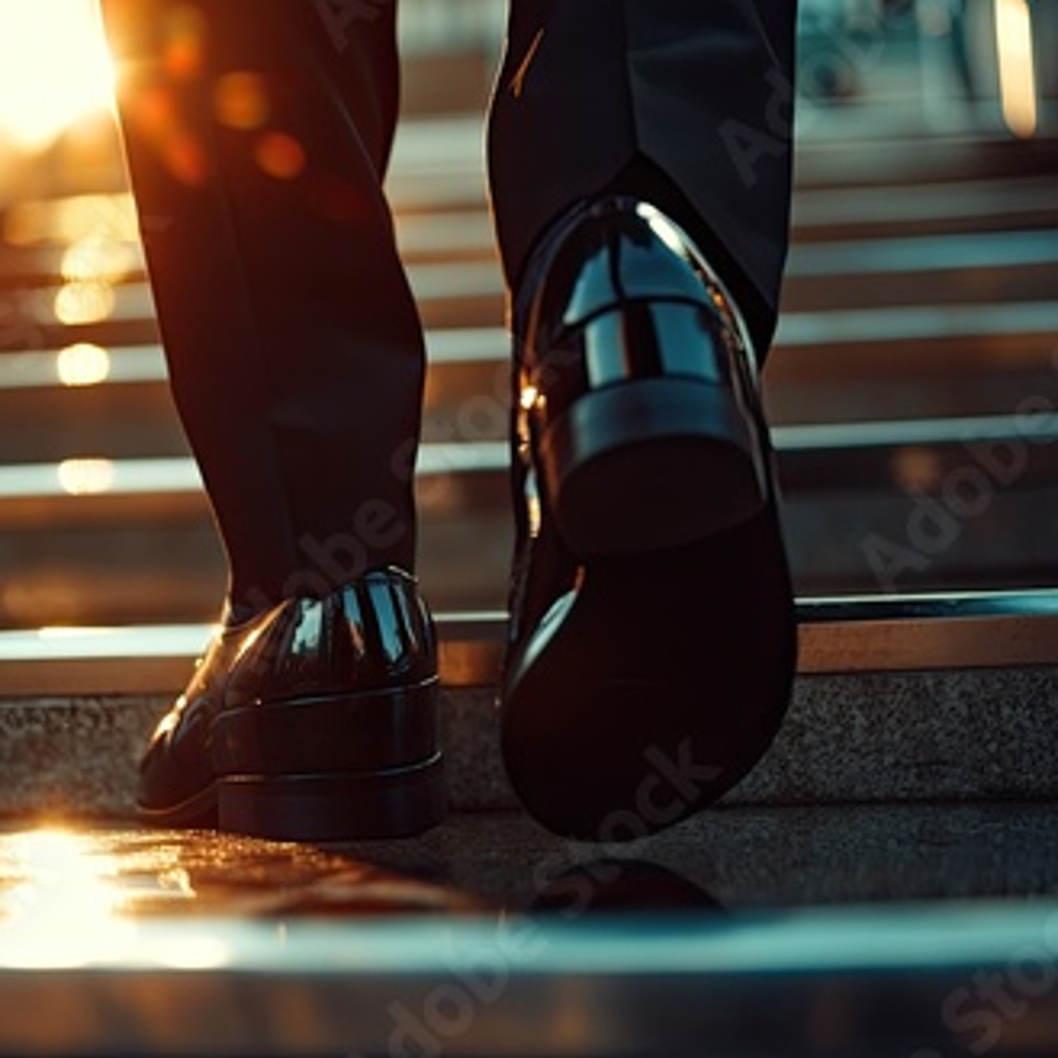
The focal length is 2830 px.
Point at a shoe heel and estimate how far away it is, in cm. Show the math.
Position in the image: (651, 464)
Edges: (541, 480), (760, 448)
Size in the image = sqrt((760 - 541)^2 + (480 - 448)^2) = 221 px
Actual size: about 7.1 cm
Depth = focal length * actual size / size in the image = 2830 * 7.1 / 221 = 90.9 cm
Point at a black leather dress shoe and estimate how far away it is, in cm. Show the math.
Position in the image: (638, 535)
Edges: (631, 200), (644, 831)
Size in the image = sqrt((644 - 631)^2 + (831 - 200)^2) = 631 px
Actual size: about 21.2 cm
Depth = focal length * actual size / size in the image = 2830 * 21.2 / 631 = 95.1 cm
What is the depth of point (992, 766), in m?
1.208
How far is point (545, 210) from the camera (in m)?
1.016
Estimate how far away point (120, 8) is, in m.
1.110
